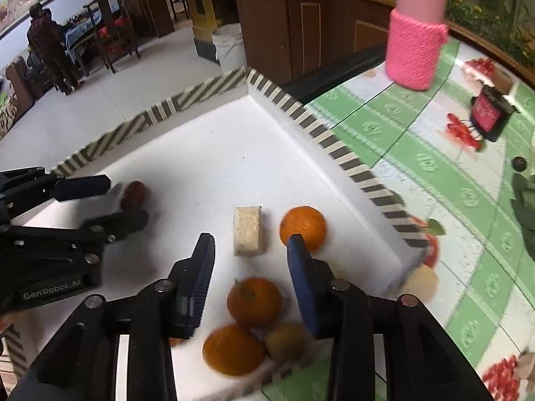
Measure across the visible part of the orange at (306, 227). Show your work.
Physical size ≈ 2.9 cm
Endpoints: (281, 221), (326, 233)
Size in the image = √((326 − 281)² + (233 − 221)²) = 47 px
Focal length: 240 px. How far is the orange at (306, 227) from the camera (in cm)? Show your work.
Depth = focal length × physical size ÷ size in the image = 240 × 2.9 ÷ 47 = 14.8 cm
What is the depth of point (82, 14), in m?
2.156
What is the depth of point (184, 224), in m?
0.176
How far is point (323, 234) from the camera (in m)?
0.142
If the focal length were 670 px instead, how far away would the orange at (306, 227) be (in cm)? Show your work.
Depth = focal length × physical size ÷ size in the image = 670 × 2.9 ÷ 47 = 41.3 cm
